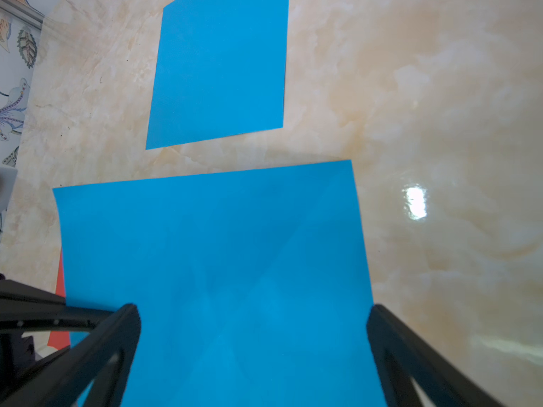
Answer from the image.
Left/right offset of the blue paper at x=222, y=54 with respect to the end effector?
left: 3.7 cm
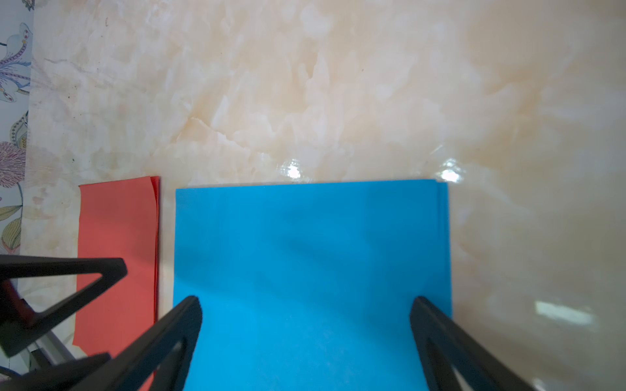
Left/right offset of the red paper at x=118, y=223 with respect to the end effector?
left: 20.6 cm
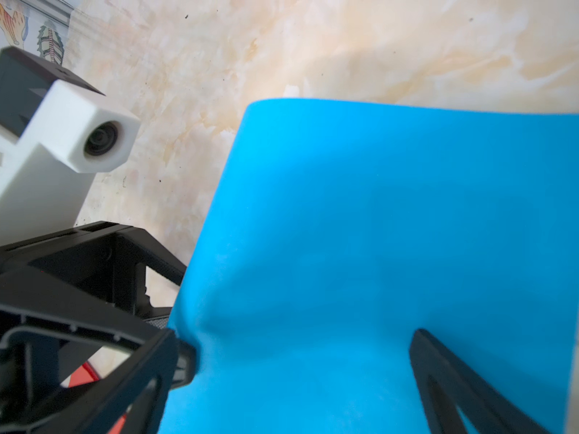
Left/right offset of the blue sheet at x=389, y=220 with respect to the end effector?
right: 3.9 cm
